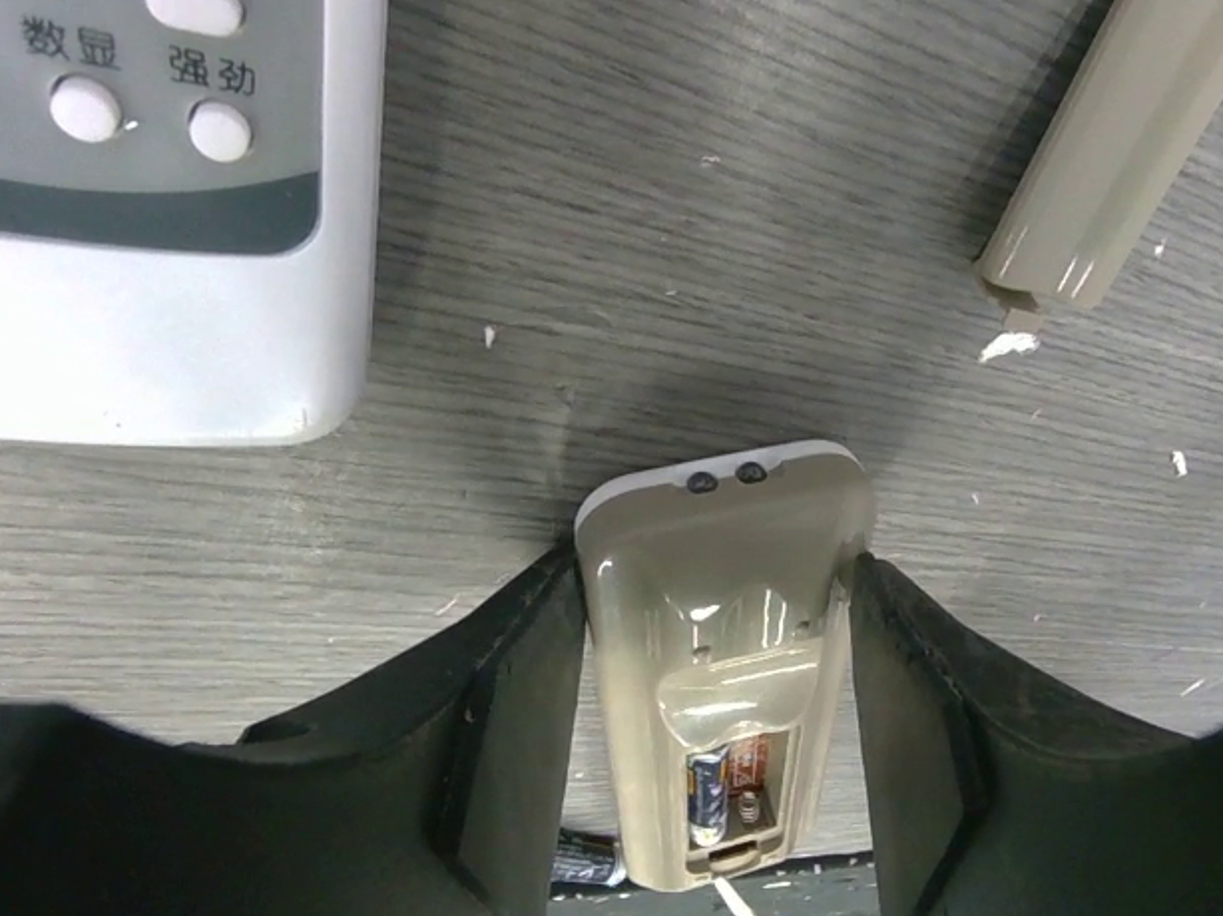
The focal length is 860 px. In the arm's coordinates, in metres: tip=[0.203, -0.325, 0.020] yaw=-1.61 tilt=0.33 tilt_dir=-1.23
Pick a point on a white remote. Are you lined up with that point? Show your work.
White remote: at (132, 128)
Where the gripper would land: (708, 574)
Error right in the picture ≈ -0.053 m
Error up in the picture ≈ 0.086 m
Picture right, in the arm's axes = (cos(yaw), sin(yaw)) = (cos(-1.61), sin(-1.61)) = (-0.039, -0.999)
Picture up, in the arm's axes = (-sin(yaw), cos(yaw)) = (0.999, -0.039)
Move = error right × picture right + error up × picture up = -0.053 × (-0.039, -0.999) + 0.086 × (0.999, -0.039) = (0.088, 0.050) m
Goal = tip + move = (0.203, -0.325) + (0.088, 0.050) = (0.291, -0.275) m
Length of the move = √(0.088² + 0.050²) = 0.101 m
Lined up (within 0.02 m)? 0.101 ≥ 0.02, so no
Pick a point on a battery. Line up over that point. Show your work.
Battery: at (706, 765)
Where the gripper would land: (708, 574)
Error right in the picture ≈ -0.004 m
Error up in the picture ≈ -0.048 m
Picture right, in the arm's axes = (cos(yaw), sin(yaw)) = (cos(-1.61), sin(-1.61)) = (-0.039, -0.999)
Picture up, in the arm's axes = (-sin(yaw), cos(yaw)) = (0.999, -0.039)
Move = error right × picture right + error up × picture up = -0.004 × (-0.039, -0.999) + (-0.048) × (0.999, -0.039) = (-0.048, 0.006) m
Goal = tip + move = (0.203, -0.325) + (-0.048, 0.006) = (0.155, -0.319) m
Length of the move = √((-0.048)² + 0.006²) = 0.048 m
Lined up already (within 0.02 m)? 0.048 ≥ 0.02, so no
